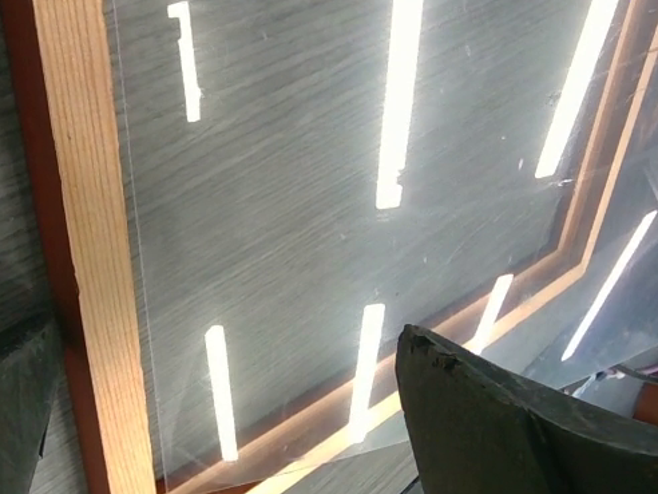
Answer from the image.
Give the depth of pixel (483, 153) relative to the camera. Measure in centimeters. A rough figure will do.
Around 28 cm.
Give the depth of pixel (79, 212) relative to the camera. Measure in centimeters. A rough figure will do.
Around 12 cm.
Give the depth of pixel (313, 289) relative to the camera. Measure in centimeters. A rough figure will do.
Around 22 cm.
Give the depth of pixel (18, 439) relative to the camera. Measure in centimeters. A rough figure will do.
Around 11 cm.
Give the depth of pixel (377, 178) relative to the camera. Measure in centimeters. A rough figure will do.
Around 23 cm.
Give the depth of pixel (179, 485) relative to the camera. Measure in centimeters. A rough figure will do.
Around 20 cm.
